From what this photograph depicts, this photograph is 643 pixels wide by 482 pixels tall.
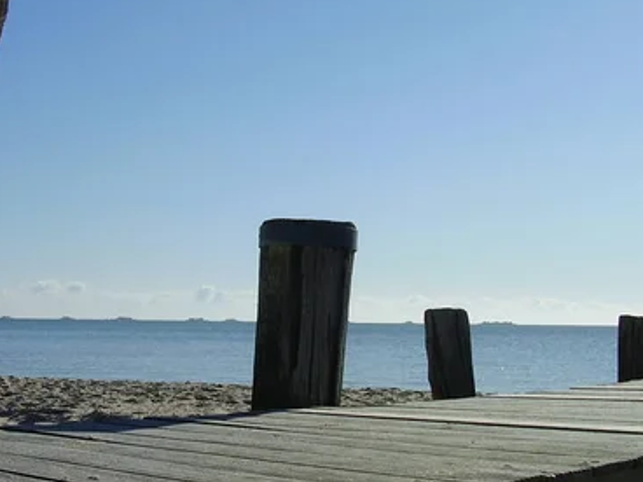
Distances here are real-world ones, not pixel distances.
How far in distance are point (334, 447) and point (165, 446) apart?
0.59 m

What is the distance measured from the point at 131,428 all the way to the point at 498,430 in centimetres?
144

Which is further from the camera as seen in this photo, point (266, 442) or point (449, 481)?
point (266, 442)

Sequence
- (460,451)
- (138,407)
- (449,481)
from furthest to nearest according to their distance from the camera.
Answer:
(138,407) → (460,451) → (449,481)

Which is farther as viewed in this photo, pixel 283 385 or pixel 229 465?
pixel 283 385

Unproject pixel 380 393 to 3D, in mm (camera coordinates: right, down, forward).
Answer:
(1100, 2884, 21748)

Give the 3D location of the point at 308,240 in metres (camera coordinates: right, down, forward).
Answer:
(-0.06, 0.00, 5.34)

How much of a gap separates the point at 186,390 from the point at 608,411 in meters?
18.2

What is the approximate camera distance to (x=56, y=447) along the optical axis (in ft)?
12.7

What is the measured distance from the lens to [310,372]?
18.1 feet

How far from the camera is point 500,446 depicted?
13.0ft

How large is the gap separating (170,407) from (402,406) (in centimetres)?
1019

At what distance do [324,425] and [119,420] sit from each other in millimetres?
918

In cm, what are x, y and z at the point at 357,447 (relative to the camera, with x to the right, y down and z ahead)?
(12, 70, 387)

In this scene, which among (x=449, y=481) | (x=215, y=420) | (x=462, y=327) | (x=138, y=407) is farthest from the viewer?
(x=138, y=407)

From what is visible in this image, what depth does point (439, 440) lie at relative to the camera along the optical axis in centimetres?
413

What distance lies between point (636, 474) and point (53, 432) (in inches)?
84.5

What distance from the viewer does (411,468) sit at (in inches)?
131

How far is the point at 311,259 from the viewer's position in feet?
17.5

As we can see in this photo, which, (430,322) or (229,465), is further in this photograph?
(430,322)

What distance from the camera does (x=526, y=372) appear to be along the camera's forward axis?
57008 mm

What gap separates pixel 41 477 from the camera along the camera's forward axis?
3135mm

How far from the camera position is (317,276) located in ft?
17.6
